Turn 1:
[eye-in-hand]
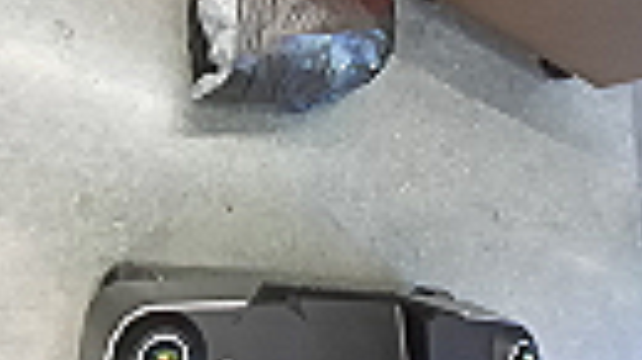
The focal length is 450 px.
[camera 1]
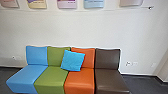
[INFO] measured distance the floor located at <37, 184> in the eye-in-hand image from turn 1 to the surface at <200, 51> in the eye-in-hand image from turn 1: 13.6 in
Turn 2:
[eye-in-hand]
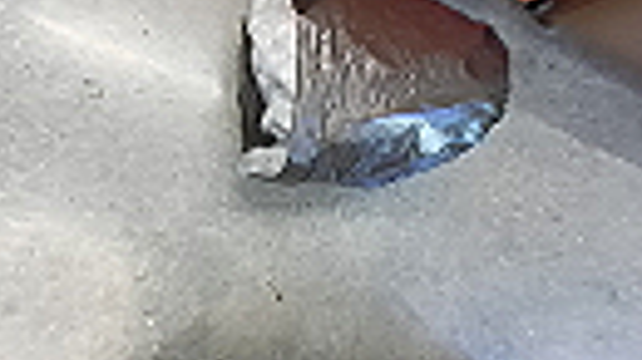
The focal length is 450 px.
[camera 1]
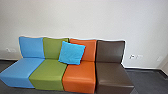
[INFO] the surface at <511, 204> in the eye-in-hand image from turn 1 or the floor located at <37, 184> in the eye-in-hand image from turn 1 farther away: The surface at <511, 204> in the eye-in-hand image from turn 1
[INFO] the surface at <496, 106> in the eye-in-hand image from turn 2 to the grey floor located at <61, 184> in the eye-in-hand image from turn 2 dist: 22.2 in
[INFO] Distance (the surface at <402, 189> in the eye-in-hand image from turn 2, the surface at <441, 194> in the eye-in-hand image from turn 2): 3.1 in
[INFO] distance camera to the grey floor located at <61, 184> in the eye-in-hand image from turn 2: 22.8 in
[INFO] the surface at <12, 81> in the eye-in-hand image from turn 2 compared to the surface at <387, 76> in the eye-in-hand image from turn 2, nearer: The surface at <387, 76> in the eye-in-hand image from turn 2
